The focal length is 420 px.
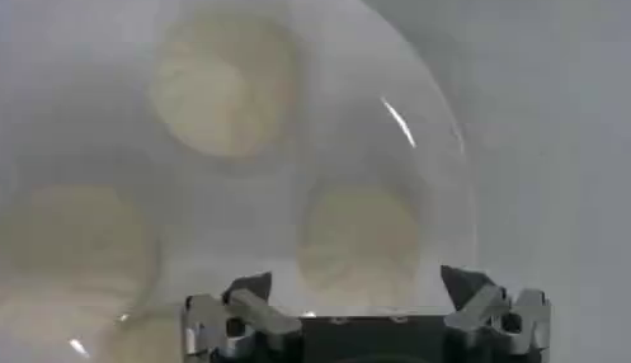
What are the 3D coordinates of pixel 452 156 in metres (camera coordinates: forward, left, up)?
(0.264, -0.089, 0.016)

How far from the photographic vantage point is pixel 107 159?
9.08 inches

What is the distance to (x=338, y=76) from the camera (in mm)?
254

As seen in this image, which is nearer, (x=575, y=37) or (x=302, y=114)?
(x=302, y=114)

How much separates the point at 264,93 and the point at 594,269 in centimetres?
28.5

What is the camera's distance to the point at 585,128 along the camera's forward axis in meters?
0.309

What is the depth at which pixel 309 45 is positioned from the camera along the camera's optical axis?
0.247 meters

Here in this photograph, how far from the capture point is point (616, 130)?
1.035 feet

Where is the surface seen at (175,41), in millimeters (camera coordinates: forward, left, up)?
(232, 77, 77)

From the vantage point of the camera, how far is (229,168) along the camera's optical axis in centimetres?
24.6

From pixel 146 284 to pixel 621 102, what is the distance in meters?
0.371

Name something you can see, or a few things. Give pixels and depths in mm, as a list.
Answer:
- baozi (225, 83): 242 mm
- plate (439, 156): 264 mm

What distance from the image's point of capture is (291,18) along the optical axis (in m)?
0.241

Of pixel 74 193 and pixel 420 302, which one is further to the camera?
pixel 420 302

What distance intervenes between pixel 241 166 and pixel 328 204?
0.057m

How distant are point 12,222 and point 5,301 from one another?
0.040m

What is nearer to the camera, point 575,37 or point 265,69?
point 265,69

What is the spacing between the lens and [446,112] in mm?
260
